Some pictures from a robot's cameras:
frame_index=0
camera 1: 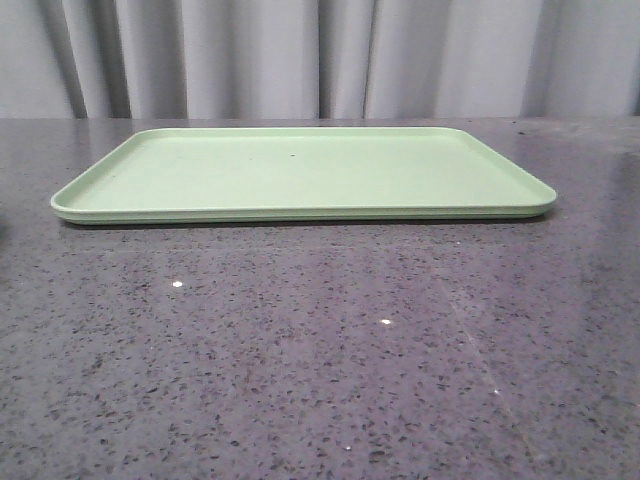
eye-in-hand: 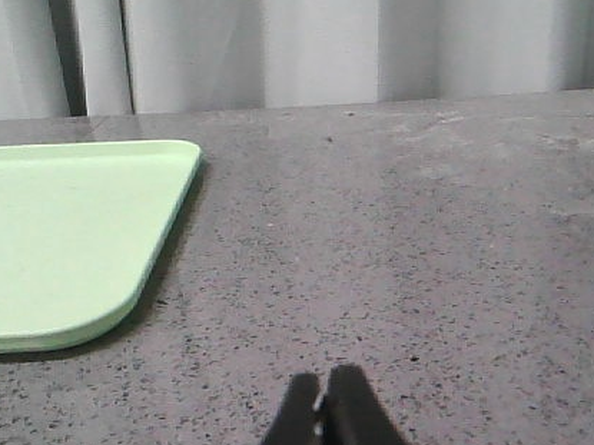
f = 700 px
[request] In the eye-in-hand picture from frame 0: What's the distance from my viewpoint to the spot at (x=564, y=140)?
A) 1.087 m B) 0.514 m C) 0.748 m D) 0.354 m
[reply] B
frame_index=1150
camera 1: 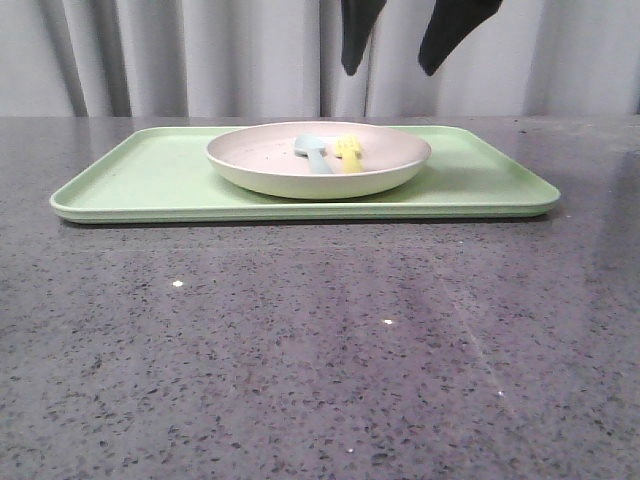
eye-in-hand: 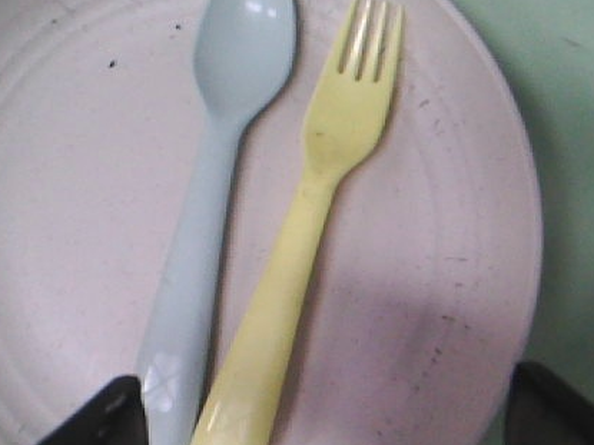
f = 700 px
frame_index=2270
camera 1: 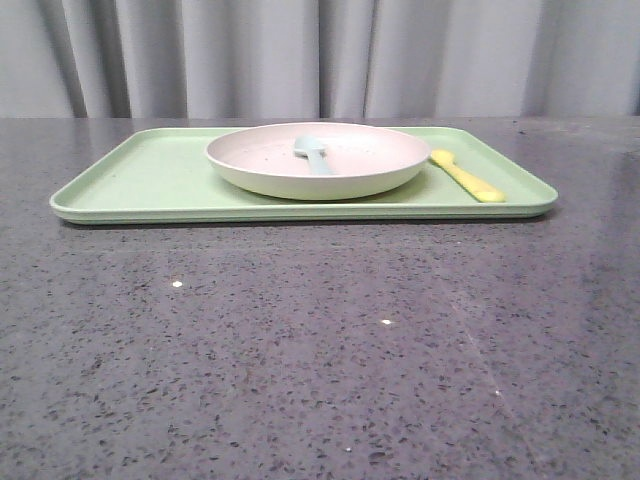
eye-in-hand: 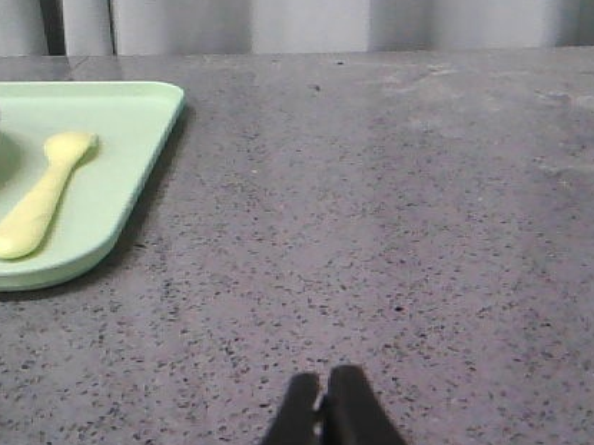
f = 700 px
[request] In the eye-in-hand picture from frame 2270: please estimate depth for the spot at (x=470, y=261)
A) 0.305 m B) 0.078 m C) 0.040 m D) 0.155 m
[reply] A
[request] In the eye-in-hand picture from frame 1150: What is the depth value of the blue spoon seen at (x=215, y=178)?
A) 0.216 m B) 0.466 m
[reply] A
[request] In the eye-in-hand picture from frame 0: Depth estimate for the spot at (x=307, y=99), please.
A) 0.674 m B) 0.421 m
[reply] A
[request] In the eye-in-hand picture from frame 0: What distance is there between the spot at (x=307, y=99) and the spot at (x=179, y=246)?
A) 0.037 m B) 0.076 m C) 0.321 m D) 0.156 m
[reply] C
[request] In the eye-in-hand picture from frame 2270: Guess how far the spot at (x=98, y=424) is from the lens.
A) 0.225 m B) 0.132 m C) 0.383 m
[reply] A
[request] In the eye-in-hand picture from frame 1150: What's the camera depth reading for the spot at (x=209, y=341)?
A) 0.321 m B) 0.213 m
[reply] B
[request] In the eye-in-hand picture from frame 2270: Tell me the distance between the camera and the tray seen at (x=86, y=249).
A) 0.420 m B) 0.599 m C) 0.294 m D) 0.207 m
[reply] C
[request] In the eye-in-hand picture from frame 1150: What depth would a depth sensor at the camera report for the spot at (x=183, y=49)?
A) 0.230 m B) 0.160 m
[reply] A
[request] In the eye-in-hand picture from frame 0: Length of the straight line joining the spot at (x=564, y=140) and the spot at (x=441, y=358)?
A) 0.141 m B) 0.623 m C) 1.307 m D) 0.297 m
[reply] D
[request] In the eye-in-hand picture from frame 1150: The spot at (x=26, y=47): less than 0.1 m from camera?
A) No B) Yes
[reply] A
